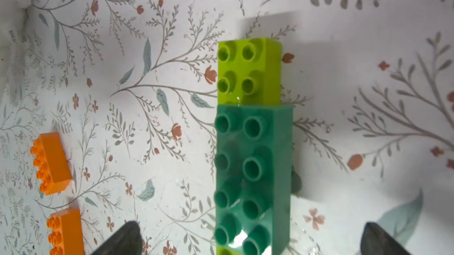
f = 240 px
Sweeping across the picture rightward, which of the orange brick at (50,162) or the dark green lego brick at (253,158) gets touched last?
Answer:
The dark green lego brick
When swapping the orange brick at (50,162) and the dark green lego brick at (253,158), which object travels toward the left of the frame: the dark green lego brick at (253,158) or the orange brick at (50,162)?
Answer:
The dark green lego brick
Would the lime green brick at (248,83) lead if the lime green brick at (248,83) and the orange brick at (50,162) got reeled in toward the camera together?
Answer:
Yes
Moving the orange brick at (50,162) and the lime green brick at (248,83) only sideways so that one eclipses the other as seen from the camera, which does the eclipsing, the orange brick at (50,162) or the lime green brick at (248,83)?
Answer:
The lime green brick
